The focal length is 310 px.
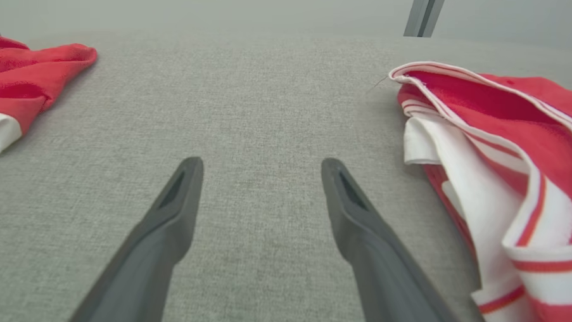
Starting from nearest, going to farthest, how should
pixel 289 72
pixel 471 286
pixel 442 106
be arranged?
pixel 471 286 → pixel 442 106 → pixel 289 72

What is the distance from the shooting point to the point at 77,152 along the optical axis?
19.4 cm

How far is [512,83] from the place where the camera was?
19.7 centimetres

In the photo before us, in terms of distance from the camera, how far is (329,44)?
329mm

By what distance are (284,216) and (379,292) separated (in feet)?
0.32

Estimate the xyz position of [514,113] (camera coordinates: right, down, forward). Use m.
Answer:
(0.132, -0.027, 0.180)

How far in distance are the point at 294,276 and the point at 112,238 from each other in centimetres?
9.2

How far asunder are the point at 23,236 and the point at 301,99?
0.19 meters

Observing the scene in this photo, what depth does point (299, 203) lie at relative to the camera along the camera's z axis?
16.9 centimetres

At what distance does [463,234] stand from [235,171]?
4.85 inches

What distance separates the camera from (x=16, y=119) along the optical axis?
18.6 cm

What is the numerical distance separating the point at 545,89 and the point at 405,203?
0.11m

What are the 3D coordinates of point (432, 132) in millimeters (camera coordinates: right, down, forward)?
(82, -16, 176)

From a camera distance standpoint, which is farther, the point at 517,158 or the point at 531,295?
the point at 517,158

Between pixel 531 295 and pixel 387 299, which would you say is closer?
pixel 387 299

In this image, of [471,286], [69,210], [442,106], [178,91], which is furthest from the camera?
[178,91]

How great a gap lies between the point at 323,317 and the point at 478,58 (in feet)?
0.99

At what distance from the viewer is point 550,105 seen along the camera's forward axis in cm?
17.2

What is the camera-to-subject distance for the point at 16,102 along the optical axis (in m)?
0.19

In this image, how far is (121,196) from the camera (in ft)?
0.56

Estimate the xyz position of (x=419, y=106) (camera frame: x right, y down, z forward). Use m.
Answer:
(0.086, -0.035, 0.201)

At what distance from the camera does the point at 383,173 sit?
0.18 m

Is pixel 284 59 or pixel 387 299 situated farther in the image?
pixel 284 59
